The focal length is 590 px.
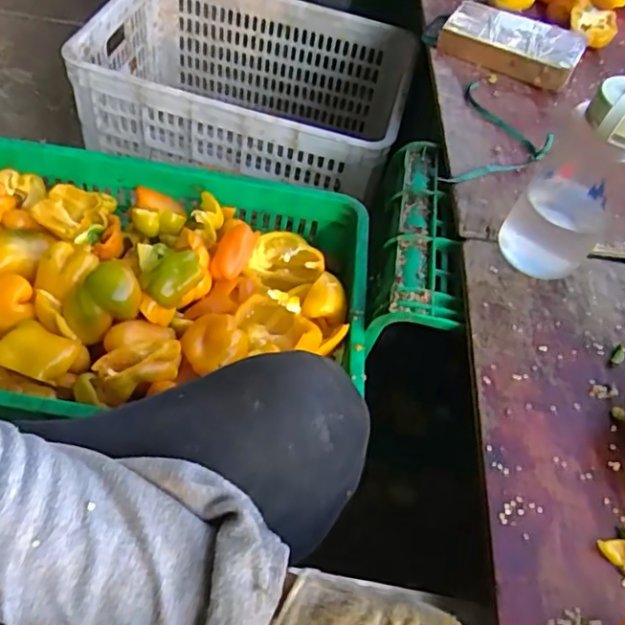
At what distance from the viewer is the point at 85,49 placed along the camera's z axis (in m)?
0.91

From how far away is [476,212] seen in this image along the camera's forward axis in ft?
2.34

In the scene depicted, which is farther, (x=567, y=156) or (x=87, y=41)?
(x=87, y=41)

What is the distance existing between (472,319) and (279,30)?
754 millimetres

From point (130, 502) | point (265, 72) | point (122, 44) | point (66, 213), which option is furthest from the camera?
point (265, 72)

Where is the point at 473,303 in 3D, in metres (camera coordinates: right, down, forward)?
(0.167, -0.009, 0.623)

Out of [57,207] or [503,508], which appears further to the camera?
[57,207]

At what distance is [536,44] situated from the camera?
35.57 inches

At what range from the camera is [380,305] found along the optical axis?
64.6 cm

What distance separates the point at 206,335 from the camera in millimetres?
621

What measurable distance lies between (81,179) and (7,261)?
16.8cm

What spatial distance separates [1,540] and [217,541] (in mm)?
110

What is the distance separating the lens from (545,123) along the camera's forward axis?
0.80 meters

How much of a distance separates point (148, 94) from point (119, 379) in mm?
493

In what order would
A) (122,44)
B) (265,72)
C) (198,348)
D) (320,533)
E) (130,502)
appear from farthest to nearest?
(265,72) > (122,44) > (198,348) > (320,533) > (130,502)

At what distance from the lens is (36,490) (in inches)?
12.39

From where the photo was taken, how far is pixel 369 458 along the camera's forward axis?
907 mm

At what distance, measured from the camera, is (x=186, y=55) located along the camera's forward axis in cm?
116.9

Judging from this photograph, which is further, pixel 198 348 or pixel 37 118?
pixel 37 118

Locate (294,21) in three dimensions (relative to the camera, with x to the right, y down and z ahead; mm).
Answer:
(-34, -532, 1079)

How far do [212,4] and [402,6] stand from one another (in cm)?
34.7

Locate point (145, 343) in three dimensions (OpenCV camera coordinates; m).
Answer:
(-0.176, 0.032, 0.620)

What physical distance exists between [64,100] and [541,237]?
3.225 feet
